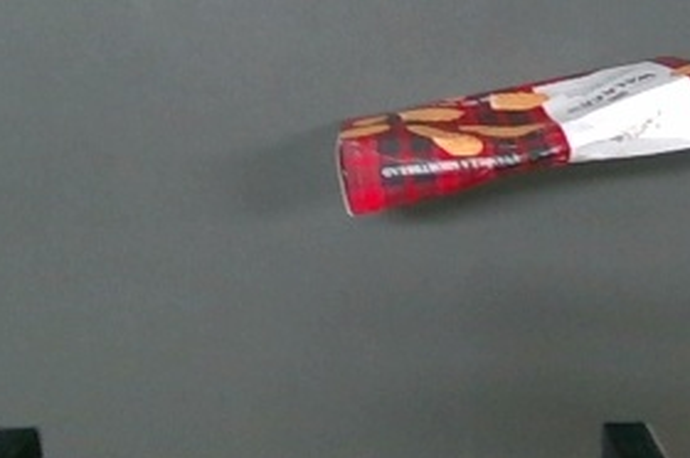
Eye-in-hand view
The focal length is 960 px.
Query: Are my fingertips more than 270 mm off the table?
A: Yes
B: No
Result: A
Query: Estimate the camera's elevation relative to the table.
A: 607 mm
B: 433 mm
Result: A
